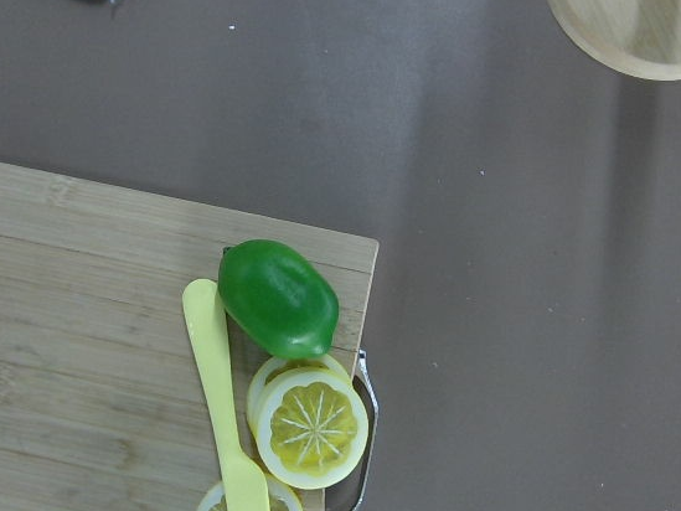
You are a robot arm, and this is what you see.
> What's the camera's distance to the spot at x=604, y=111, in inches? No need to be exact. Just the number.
14
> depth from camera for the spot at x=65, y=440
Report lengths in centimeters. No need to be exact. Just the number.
31
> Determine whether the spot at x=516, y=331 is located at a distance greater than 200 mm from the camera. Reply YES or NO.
YES.
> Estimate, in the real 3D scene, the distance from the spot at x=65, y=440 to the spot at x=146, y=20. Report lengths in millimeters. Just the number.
255
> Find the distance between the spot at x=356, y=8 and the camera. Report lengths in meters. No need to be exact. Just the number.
0.36
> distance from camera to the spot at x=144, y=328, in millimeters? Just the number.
316
